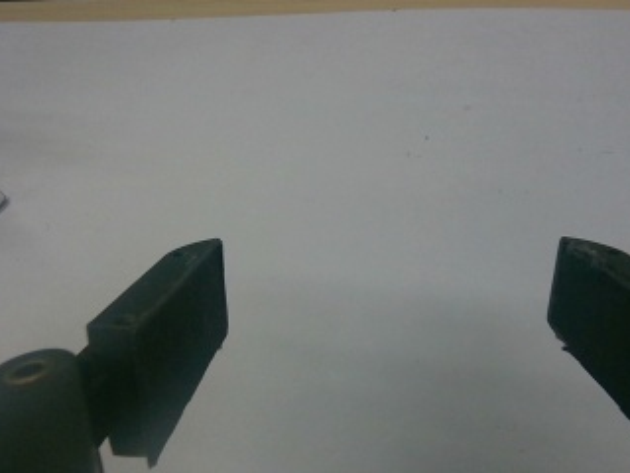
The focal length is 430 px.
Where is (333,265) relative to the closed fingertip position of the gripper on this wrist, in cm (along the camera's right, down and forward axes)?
(-0.9, 0.7, 8.5)

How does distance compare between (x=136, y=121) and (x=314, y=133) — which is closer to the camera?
(x=314, y=133)

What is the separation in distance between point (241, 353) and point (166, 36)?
0.331 m

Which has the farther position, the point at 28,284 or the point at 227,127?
the point at 227,127

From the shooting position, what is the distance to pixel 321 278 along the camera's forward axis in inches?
7.60

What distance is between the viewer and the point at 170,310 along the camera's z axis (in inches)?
2.91

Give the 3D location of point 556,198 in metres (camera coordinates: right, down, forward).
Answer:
(0.116, -0.019, 0.197)

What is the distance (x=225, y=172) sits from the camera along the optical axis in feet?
0.832

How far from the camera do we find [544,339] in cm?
15.6

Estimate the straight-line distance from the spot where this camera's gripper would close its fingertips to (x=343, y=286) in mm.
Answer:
79

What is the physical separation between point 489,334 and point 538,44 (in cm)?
22.5

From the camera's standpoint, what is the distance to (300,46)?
337 mm

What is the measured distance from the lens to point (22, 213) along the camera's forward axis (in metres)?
0.263

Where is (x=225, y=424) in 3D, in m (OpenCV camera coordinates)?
(-0.033, 0.069, 0.160)

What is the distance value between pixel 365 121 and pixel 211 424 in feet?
0.608

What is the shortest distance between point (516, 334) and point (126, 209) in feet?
0.689

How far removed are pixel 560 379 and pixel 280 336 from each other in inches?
4.22

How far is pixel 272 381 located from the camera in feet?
0.547

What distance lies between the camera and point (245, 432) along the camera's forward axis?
0.157m

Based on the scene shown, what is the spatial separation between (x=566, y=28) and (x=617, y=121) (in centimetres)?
10.7

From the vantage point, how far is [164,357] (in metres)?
0.073

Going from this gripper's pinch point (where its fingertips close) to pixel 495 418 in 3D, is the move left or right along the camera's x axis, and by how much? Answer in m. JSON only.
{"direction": "right", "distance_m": 0.045}

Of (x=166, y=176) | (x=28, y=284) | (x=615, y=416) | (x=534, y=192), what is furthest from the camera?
(x=166, y=176)

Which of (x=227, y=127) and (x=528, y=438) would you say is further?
(x=227, y=127)

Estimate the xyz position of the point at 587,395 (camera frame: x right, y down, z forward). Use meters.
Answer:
(0.095, 0.055, 0.141)

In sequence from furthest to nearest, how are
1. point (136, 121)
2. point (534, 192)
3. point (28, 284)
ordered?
point (136, 121) → point (28, 284) → point (534, 192)

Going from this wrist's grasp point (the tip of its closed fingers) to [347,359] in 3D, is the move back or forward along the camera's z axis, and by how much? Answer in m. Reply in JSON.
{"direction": "forward", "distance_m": 0.055}
